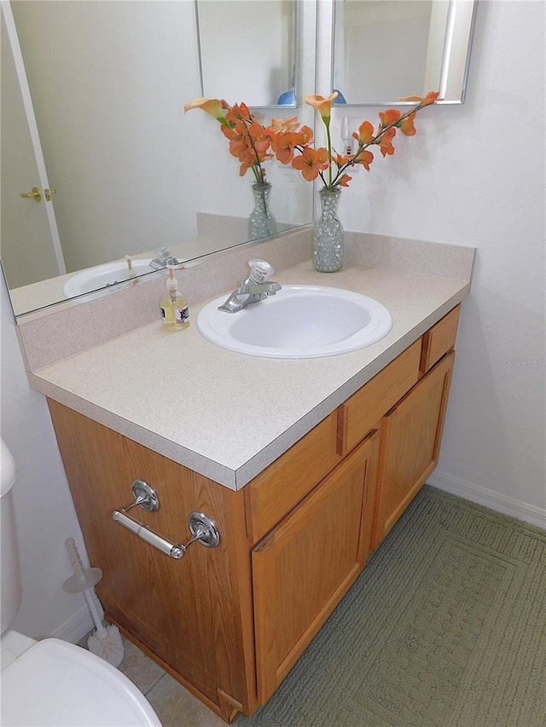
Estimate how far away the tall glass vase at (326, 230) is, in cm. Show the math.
Edges: (328, 188), (327, 273)
Real span across the view: about 26.9 cm
Apparent span = sqrt((328 - 327)^2 + (273 - 188)^2) = 85 px
Focal length: about 500 px
Depth = focal length * real span / apparent span = 500 * 26.9 / 85 = 158.2 cm
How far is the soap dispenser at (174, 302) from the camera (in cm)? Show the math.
Edges: (168, 267), (180, 330)
Real span across the view: about 15.6 cm
Apparent span = sqrt((180 - 168)^2 + (330 - 267)^2) = 64 px
Depth = focal length * real span / apparent span = 500 * 15.6 / 64 = 121.9 cm
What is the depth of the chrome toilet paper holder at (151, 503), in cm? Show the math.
Edges: (131, 492), (219, 544)
Real span across the view: about 19.0 cm
Apparent span = sqrt((219 - 131)^2 + (544 - 492)^2) = 102 px
Depth = focal length * real span / apparent span = 500 * 19.0 / 102 = 93.1 cm
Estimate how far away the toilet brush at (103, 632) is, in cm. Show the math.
Edges: (71, 537), (109, 663)
Real span across the view: about 34.3 cm
Apparent span = sqrt((109 - 71)^2 + (663 - 537)^2) = 132 px
Depth = focal length * real span / apparent span = 500 * 34.3 / 132 = 129.9 cm
